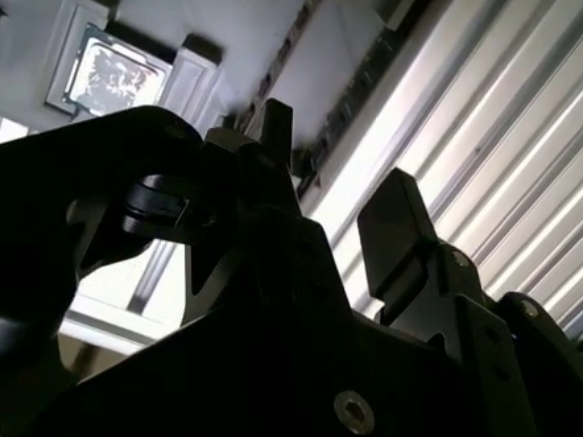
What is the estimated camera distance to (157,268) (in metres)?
0.30

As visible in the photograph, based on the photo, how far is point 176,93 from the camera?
0.22 metres

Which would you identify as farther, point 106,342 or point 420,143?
point 106,342

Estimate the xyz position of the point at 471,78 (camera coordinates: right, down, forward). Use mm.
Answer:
(83, -65, 234)

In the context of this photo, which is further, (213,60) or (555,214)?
(555,214)

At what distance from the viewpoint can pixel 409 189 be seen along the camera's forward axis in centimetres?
13.9

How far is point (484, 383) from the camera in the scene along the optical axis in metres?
0.08

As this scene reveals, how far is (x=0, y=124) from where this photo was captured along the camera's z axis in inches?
9.73

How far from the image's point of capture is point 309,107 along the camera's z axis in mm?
237

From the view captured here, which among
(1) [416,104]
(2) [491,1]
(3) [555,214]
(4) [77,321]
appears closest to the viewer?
(2) [491,1]

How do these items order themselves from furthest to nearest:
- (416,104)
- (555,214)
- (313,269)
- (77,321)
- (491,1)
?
1. (77,321)
2. (555,214)
3. (416,104)
4. (491,1)
5. (313,269)

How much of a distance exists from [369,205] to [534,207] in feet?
0.54

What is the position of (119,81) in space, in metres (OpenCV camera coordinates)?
(-0.072, -0.058, 0.217)

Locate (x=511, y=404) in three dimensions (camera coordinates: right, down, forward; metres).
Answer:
(0.031, 0.026, 0.075)

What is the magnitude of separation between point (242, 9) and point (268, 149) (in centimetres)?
11.7

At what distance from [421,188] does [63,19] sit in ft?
0.59

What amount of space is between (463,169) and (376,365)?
0.20 meters

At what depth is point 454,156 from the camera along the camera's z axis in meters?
0.26

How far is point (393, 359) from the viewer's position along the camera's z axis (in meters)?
0.08

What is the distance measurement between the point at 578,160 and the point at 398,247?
18.0 centimetres

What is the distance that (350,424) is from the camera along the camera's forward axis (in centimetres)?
6.2

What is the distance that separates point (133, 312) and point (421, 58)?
0.22m

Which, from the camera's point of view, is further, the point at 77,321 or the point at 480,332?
the point at 77,321
